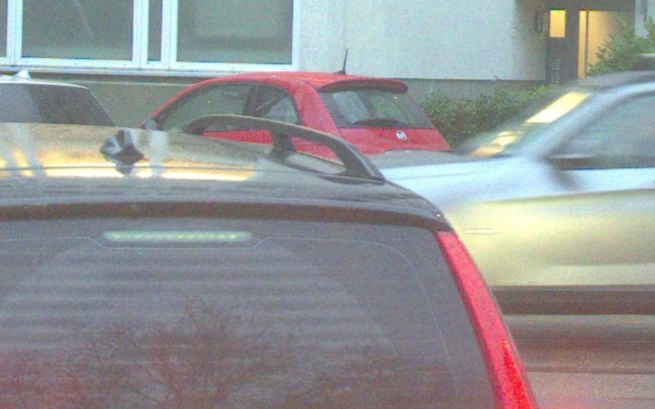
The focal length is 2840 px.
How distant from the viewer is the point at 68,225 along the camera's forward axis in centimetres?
508

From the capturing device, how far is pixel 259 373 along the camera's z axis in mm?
5197

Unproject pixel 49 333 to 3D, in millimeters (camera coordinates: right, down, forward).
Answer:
(-494, 226, 5064)

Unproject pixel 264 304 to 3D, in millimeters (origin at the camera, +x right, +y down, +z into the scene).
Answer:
(-114, 178, 5132)

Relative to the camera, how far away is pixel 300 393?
5.17 meters

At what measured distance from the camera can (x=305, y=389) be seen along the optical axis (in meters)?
5.13

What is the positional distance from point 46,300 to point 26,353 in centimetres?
10

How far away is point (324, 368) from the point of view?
5165 mm

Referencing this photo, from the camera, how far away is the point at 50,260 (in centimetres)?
510

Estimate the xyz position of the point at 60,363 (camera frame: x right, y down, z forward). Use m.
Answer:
(-0.47, 0.28, 4.98)

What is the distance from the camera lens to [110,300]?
5087 millimetres

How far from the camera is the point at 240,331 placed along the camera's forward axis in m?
5.14

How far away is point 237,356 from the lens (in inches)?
202
